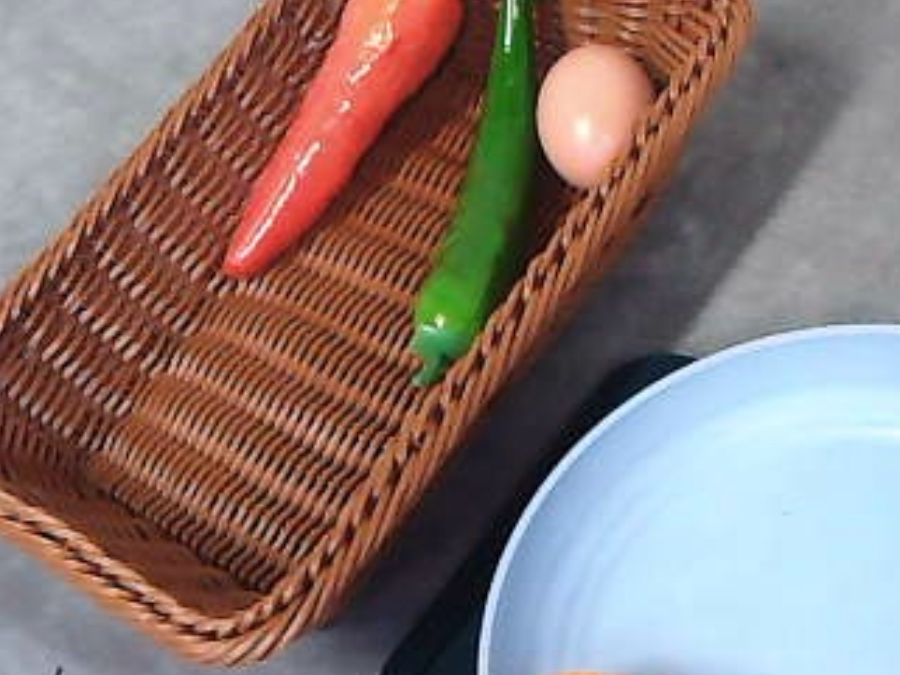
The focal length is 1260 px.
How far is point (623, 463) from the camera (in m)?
0.391
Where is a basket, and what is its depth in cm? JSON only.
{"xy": [208, 443], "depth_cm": 46.4}
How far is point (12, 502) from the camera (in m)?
0.406
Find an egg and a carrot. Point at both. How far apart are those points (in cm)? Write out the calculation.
Egg: pixel (595, 93), depth ≈ 43.6 cm
Carrot: pixel (402, 12), depth ≈ 47.2 cm
Difference in the image plane ≈ 8.1 cm
Depth difference = 47.2 − 43.6 = 3.6 cm
Straight-line distance = √(difference in the image plane² + depth difference²) = √(8.1² + 3.6²) = 8.9 cm
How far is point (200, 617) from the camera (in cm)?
36.2
